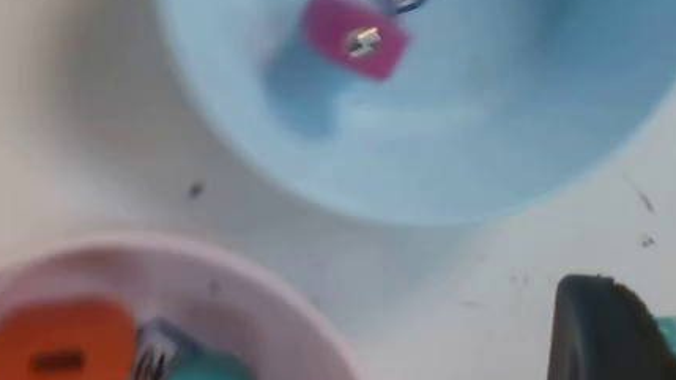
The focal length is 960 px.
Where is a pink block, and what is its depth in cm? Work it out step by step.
Location: (342, 22)
Opposite edges: (307, 7), (398, 61)
Span in pixels = √((398 - 307)² + (61 - 7)²) = 106 px
Actual span ≈ 2.5 cm
Distance = focal length · actual span / span in pixels = 960 · 2.5 / 106 = 22.6 cm
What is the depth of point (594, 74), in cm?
23.7
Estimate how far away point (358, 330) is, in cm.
26.8
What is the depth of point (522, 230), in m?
0.265
